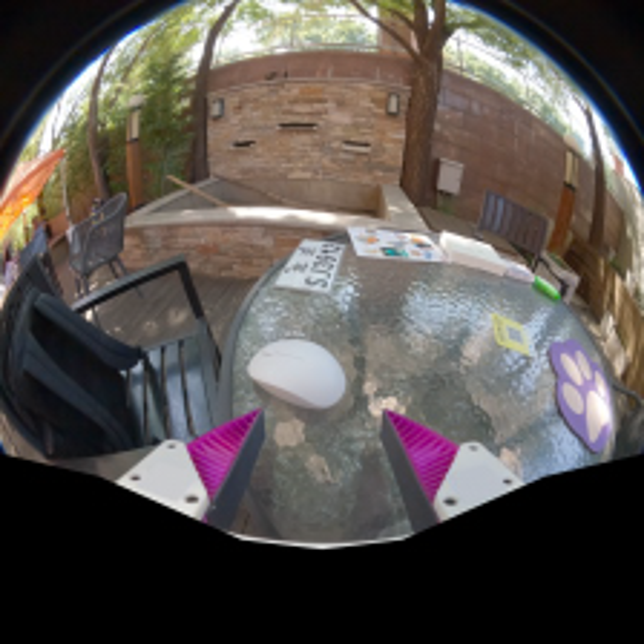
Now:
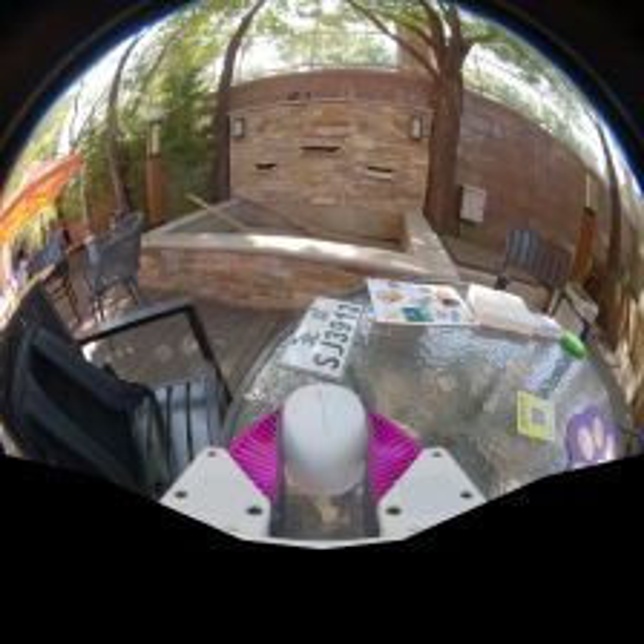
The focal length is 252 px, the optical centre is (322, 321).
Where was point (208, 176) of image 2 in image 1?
[186, 157]
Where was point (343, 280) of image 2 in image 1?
hidden
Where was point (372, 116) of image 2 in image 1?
[349, 93]
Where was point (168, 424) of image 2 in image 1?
[162, 381]
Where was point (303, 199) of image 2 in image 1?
[280, 175]
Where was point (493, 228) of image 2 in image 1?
[469, 199]
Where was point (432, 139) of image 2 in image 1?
[409, 114]
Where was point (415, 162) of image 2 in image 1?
[392, 136]
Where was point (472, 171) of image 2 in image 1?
[450, 145]
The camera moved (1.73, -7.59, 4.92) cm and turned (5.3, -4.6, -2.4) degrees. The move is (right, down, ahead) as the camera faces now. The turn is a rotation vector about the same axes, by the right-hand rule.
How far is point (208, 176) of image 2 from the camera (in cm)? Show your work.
Same point in image 1: (186, 157)
Lens distortion: too large to triangulate
Depth ≈ 275.4 cm
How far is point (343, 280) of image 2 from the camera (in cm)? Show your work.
Same point in image 1: hidden, so can't triangulate
Depth ≈ 141.9 cm
